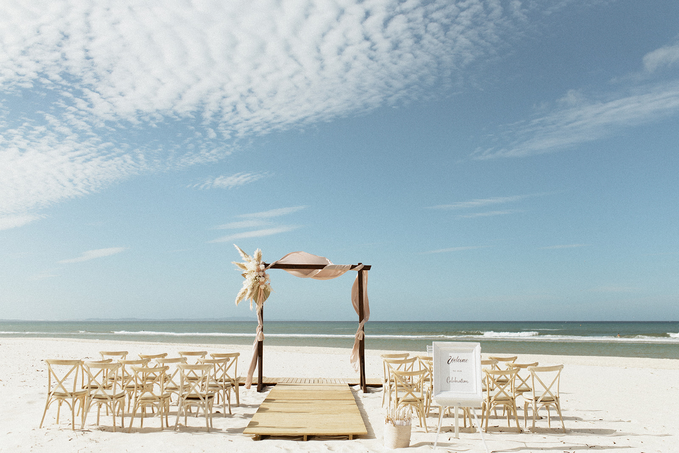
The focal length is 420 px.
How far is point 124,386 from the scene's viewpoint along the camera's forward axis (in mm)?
6312

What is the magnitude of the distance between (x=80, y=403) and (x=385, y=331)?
42.0m

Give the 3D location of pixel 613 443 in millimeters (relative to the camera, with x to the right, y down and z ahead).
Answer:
(3491, 2754, 5379)

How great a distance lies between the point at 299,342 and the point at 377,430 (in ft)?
79.0

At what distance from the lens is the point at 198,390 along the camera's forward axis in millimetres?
5809

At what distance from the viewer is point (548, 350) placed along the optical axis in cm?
2173

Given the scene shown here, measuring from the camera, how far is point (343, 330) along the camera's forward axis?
47.0m

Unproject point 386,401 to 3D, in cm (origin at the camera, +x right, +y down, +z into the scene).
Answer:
(84, 312, 754)

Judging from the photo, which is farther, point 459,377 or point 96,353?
point 96,353

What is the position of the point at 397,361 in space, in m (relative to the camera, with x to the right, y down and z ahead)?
(0.90, 2.11, 6.61)

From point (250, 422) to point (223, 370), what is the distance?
5.68 feet

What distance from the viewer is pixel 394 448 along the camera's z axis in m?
4.97

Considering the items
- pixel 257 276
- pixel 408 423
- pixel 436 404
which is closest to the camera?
pixel 408 423

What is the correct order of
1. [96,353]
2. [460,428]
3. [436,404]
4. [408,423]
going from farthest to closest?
[96,353] > [436,404] > [460,428] > [408,423]

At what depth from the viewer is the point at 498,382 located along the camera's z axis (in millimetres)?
6363

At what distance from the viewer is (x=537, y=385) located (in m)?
9.99

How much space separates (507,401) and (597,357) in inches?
636

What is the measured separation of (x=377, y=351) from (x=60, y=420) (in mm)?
15209

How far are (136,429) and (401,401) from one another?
12.0ft

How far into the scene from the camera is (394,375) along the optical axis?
5875 millimetres

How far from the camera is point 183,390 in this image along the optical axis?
6.08 m

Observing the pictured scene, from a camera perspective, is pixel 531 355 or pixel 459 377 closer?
pixel 459 377
